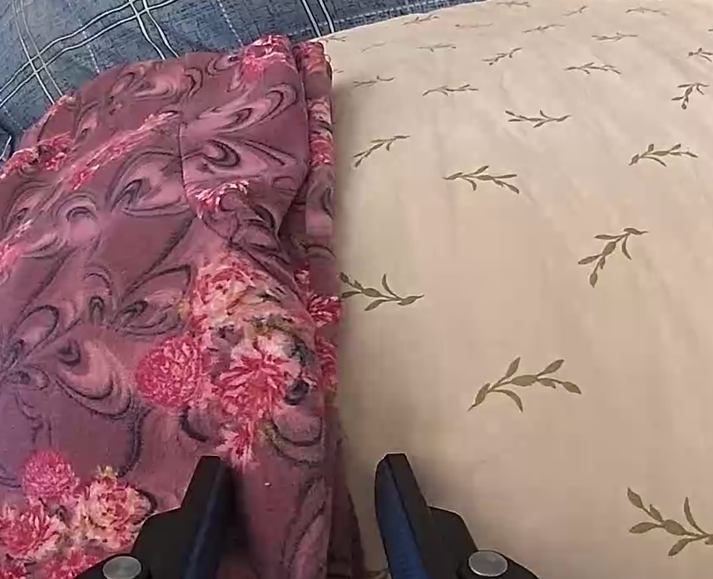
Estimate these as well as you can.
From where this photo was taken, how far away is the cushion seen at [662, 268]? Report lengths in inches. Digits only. 5.1
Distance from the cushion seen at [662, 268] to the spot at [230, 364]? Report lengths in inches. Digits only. 4.9
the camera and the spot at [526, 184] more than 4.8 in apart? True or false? True
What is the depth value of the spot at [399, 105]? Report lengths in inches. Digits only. 9.3
